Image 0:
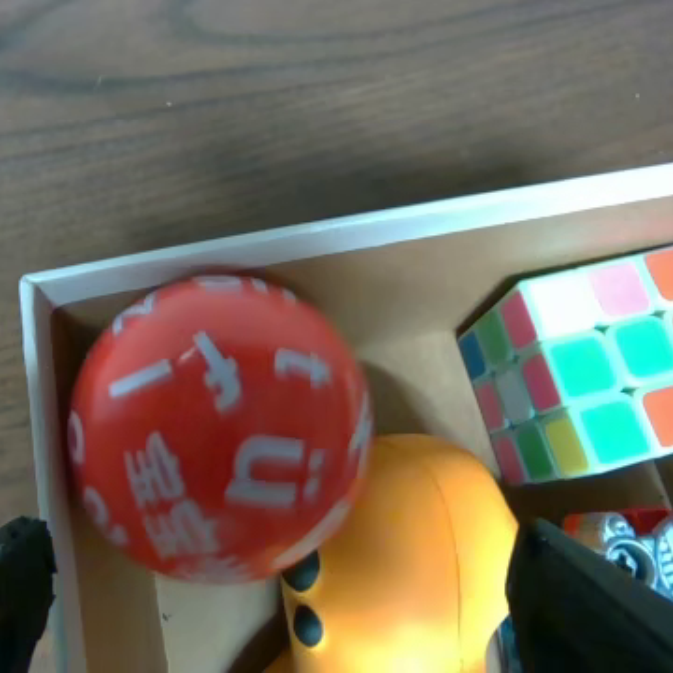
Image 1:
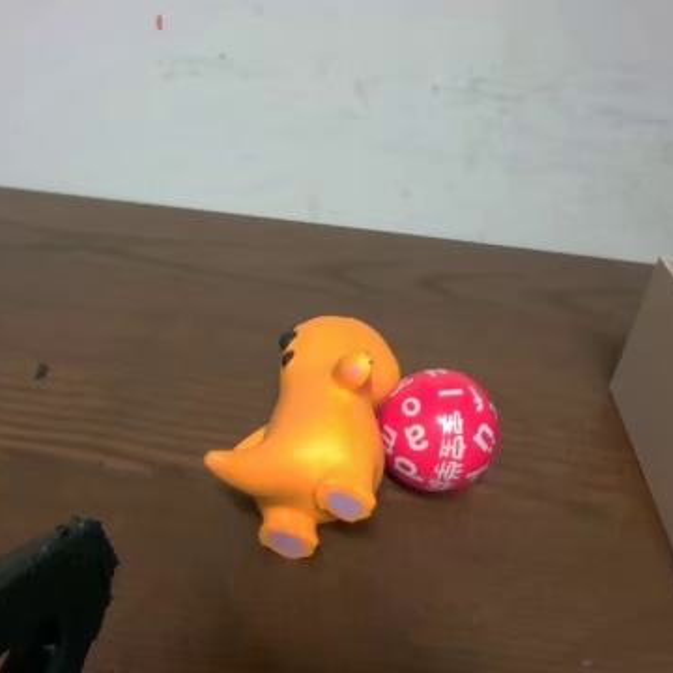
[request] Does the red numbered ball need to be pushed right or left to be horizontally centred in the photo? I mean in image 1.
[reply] left
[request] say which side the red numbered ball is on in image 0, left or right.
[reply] left
